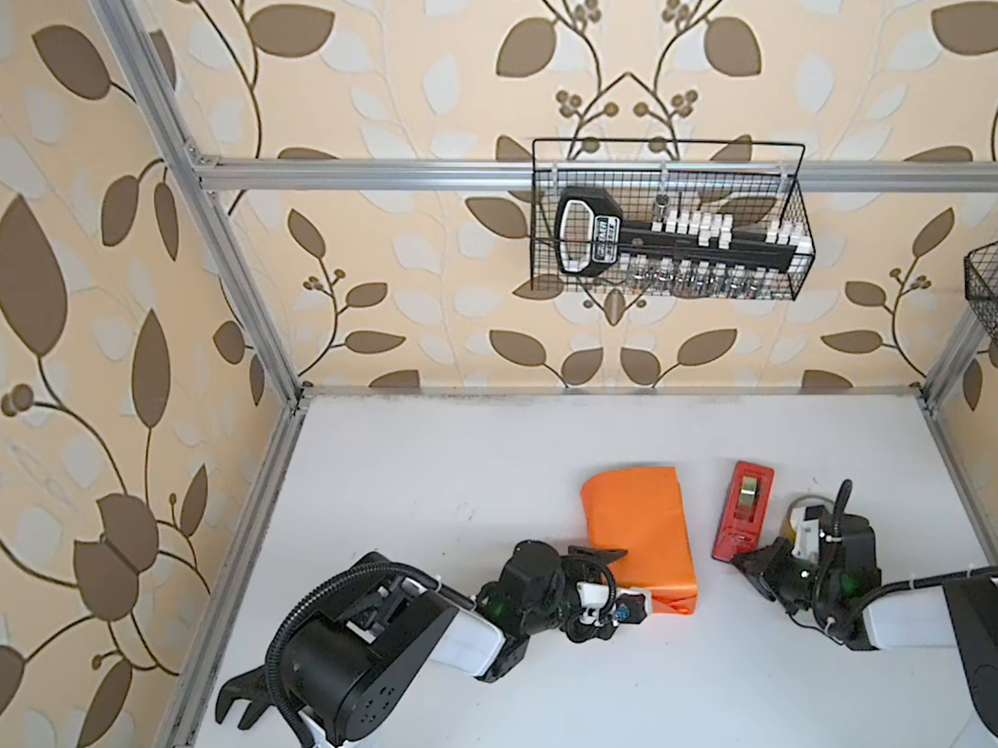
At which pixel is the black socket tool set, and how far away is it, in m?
(592, 236), 0.854 m
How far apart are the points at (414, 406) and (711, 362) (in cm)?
54.0
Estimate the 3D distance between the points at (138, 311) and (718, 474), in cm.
84.7
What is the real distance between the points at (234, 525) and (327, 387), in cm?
30.6
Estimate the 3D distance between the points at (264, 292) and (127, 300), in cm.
28.8
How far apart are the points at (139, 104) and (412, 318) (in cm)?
45.4
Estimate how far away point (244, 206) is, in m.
0.993
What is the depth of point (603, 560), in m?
0.862
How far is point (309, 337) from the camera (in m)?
1.183
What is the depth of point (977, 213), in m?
0.991
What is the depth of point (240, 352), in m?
1.123
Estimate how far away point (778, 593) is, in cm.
88.9
